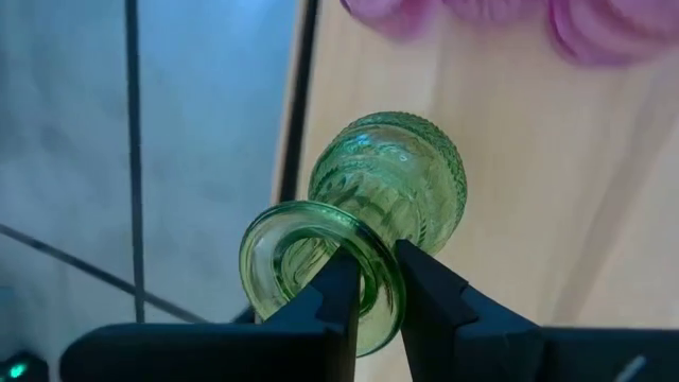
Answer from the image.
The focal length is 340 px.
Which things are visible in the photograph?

The photograph shows a green glass vessel, dark gripper fingers, pink objects at the upper edge, a pale wooden surface and a grey tiled floor.

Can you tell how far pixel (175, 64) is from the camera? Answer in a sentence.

I'd estimate 133.0cm.

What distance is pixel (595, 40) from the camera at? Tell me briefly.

18.7cm from the camera.

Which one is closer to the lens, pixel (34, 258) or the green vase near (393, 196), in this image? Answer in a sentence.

The green vase near (393, 196) is closer.

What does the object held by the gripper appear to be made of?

Translucent green glass

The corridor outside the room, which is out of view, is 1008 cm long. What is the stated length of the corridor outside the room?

The corridor is stated to be 1008 cm long.

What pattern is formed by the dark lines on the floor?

The dark lines cross one another, dividing the floor into tile-like sections.

